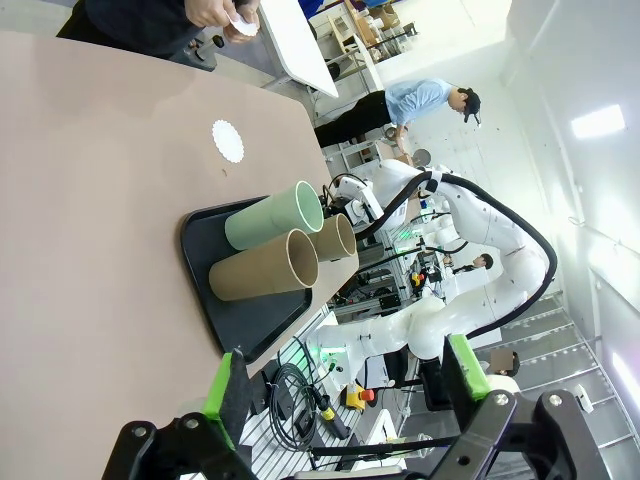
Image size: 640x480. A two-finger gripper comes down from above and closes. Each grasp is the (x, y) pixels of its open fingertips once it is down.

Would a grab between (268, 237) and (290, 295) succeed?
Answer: Yes

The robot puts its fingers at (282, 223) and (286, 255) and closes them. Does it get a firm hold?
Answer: Yes

